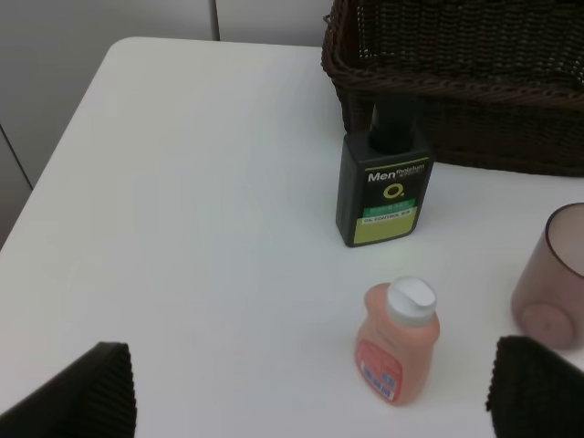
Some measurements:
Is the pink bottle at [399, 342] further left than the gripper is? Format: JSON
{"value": false}
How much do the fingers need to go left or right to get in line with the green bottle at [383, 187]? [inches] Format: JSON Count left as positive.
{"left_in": -2.9}
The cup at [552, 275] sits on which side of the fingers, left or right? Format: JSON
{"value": "right"}
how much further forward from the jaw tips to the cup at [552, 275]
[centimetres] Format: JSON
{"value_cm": 25.2}
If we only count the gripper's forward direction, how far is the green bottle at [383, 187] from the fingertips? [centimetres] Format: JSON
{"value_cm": 34.4}
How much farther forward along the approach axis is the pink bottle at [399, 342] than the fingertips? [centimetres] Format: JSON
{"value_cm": 21.3}
